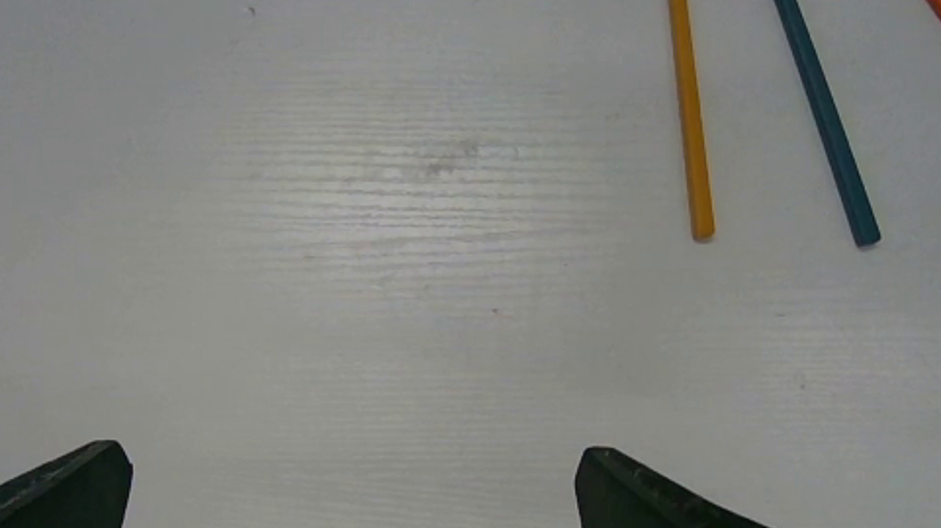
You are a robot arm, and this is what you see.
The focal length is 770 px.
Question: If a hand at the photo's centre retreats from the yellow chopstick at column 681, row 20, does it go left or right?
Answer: left

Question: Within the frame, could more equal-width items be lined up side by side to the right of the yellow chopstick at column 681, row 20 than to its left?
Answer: no

